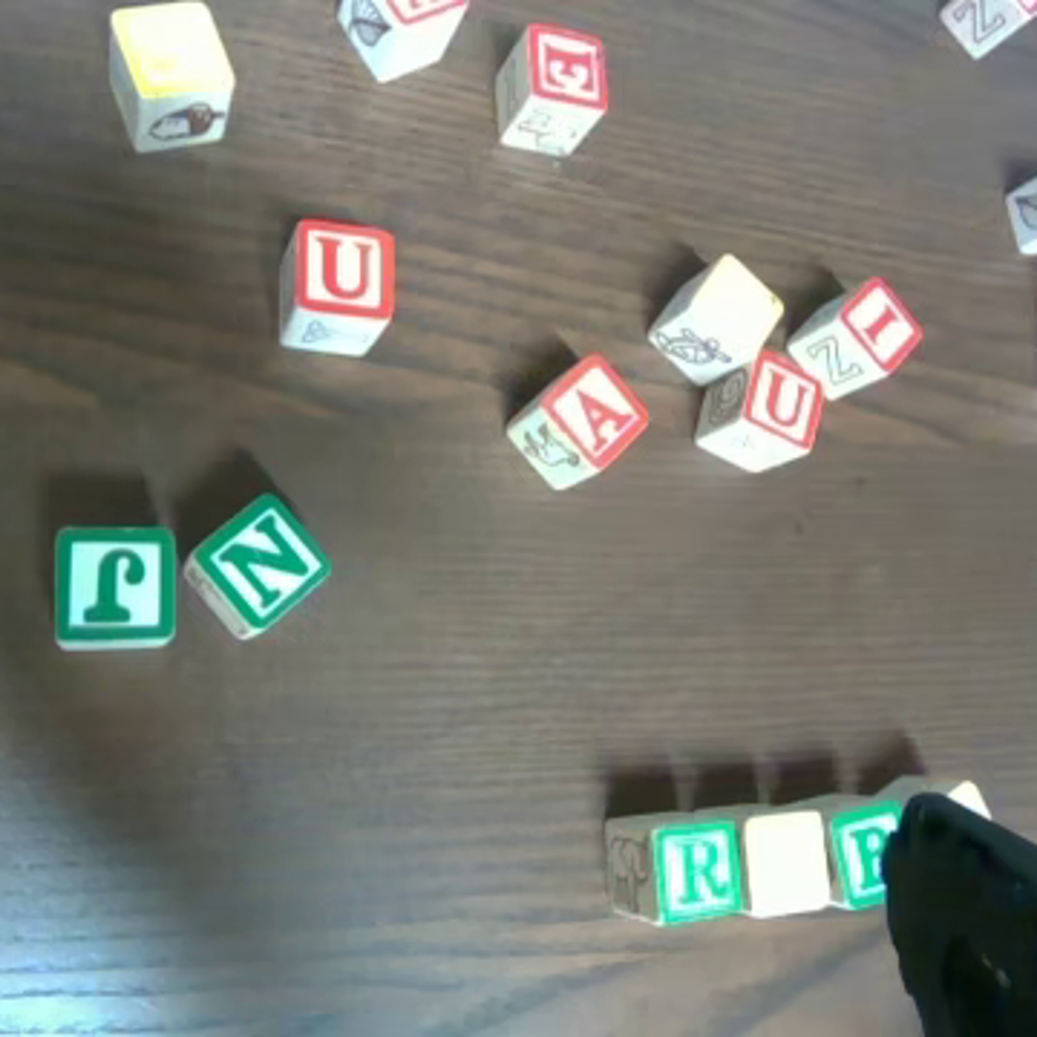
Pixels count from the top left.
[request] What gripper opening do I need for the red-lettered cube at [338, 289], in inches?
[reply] ~1.3 inches
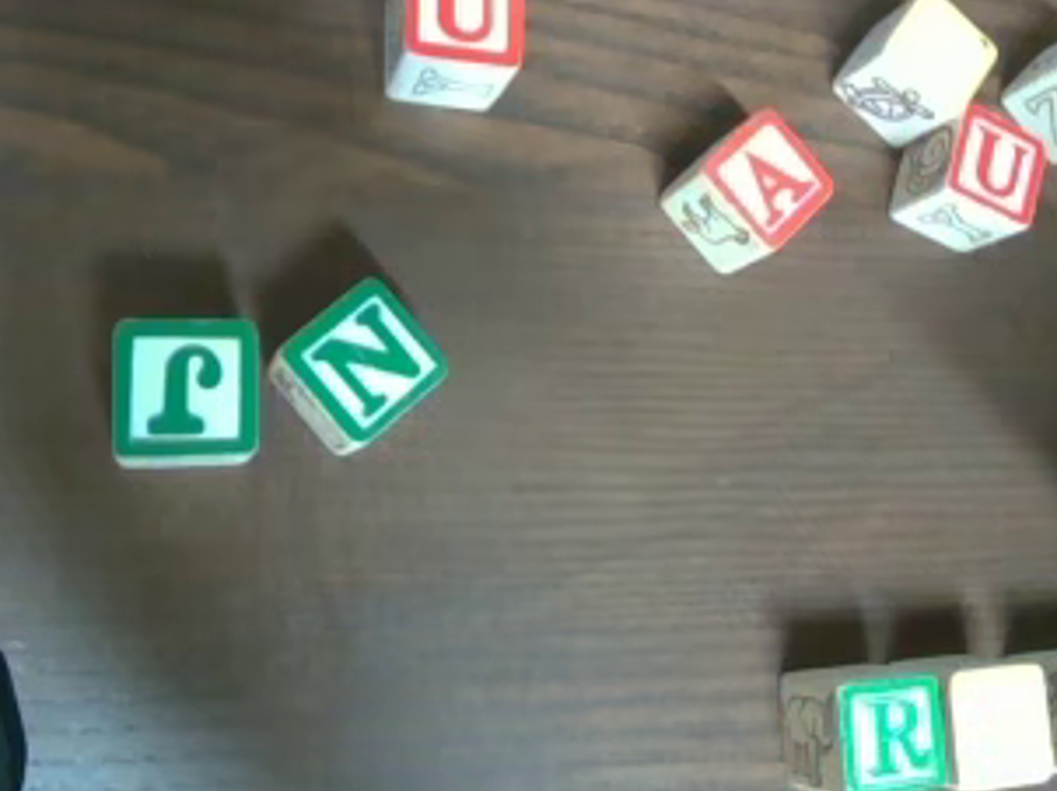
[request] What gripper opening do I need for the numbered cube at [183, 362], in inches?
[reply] ~1.2 inches
